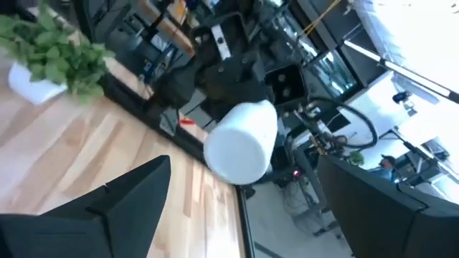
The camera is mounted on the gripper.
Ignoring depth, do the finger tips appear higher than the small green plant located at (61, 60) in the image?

no

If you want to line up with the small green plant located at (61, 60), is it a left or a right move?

left

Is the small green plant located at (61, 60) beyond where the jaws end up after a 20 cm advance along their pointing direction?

yes

